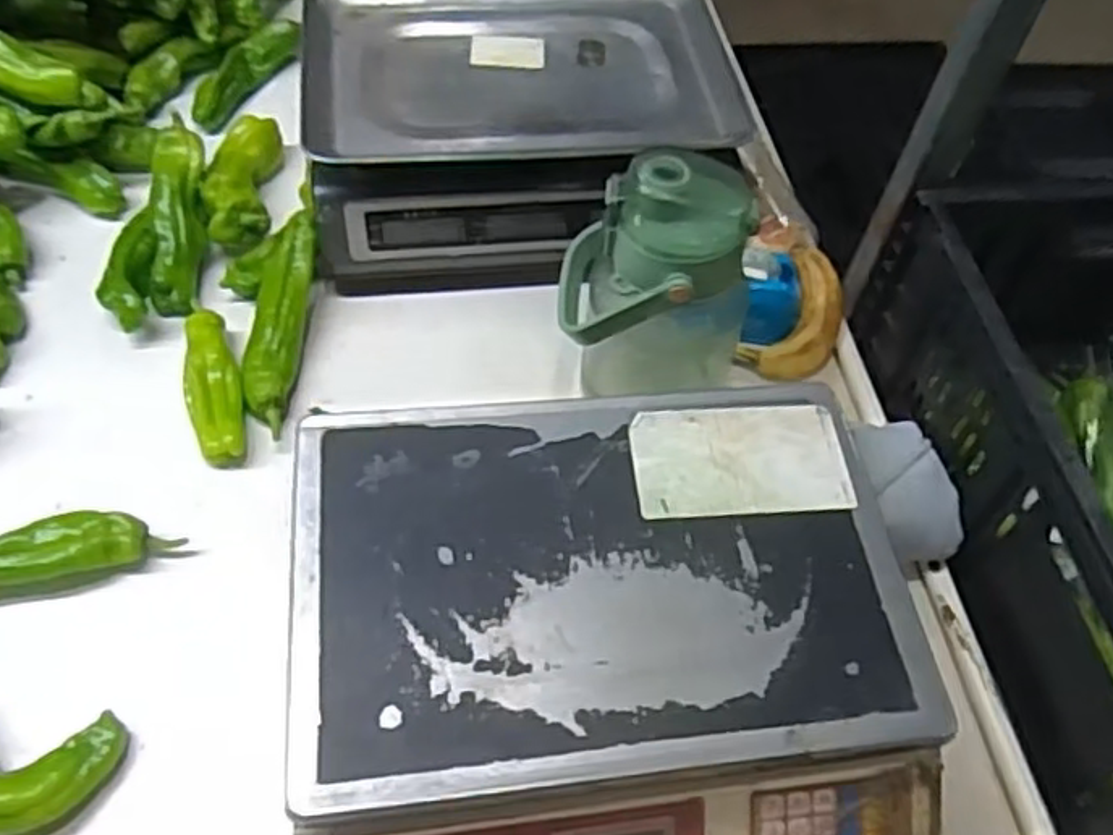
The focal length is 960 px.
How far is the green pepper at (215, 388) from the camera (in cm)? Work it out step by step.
Edge pixels: (201, 307), (223, 469)
Physical size ≈ 11.8 cm
Size in the image = √((223 - 201)² + (469 - 307)²) = 163 px
Distance from the camera = focal length × physical size / size in the image = 960 × 11.8 / 163 = 69.5 cm
